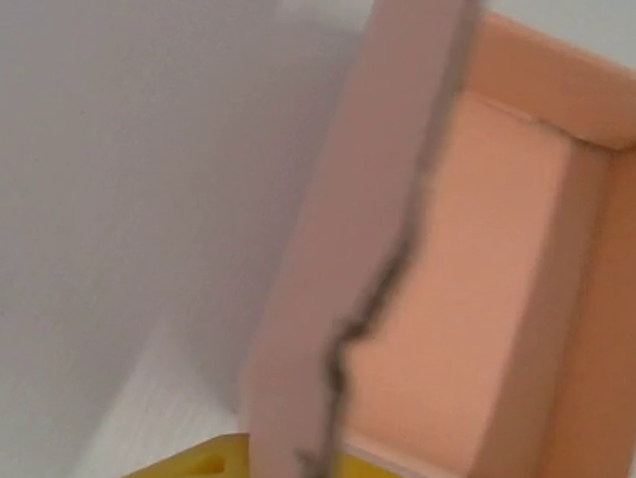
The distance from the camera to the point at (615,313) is 0.227m.
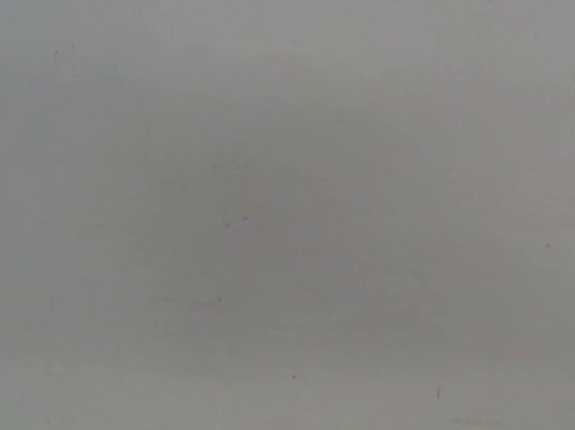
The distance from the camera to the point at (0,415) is 0.205m.
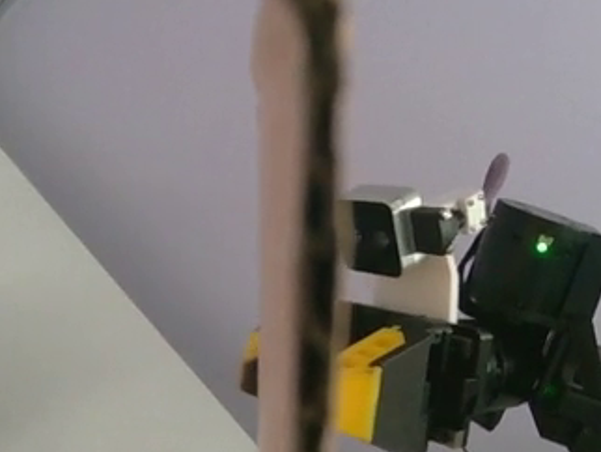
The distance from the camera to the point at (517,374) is 0.385m.
